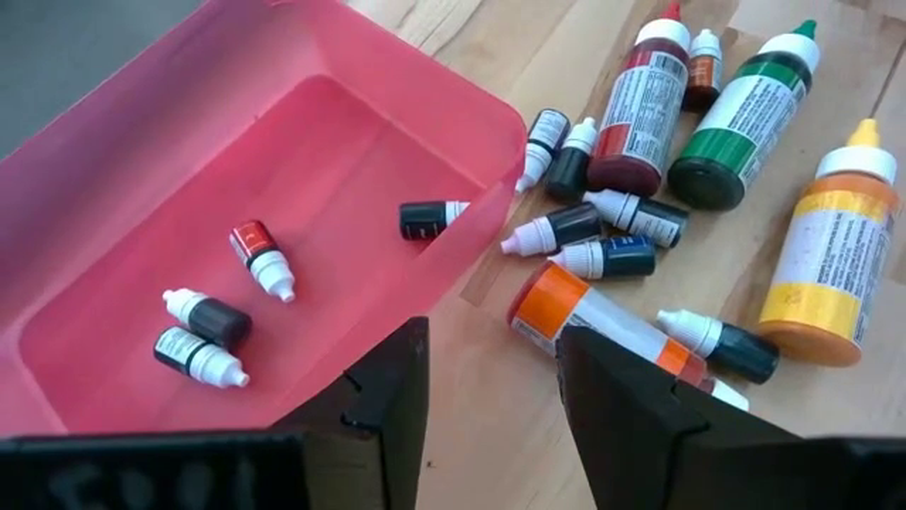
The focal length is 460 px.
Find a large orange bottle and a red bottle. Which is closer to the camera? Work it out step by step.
Large orange bottle: pixel (813, 320), depth ≈ 17.1 cm
Red bottle: pixel (627, 167), depth ≈ 21.1 cm
Compare the depths: 17.1 < 21.1
Closer to the camera: large orange bottle
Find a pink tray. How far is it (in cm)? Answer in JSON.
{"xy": [278, 119], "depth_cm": 28.4}
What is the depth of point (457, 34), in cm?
28.9
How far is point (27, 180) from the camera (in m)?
0.228
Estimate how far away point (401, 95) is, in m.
0.246
